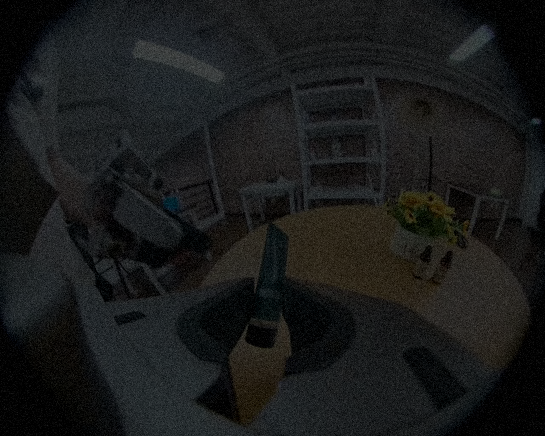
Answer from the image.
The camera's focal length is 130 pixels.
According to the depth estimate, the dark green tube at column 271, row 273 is 10.8 centimetres from the camera.
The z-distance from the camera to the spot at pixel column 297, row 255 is 36.7 centimetres.
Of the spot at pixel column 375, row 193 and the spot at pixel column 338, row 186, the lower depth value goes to the spot at pixel column 375, row 193.
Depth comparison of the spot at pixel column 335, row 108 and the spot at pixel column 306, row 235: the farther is the spot at pixel column 335, row 108.
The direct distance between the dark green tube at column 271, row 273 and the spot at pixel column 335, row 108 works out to 247.2 centimetres.
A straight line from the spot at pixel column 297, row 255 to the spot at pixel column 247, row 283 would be 29.9 centimetres long.
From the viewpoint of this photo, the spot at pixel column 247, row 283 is 9.5 centimetres away.
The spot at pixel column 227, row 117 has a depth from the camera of 236.3 centimetres.
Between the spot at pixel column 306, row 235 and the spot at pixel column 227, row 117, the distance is 306.4 centimetres.
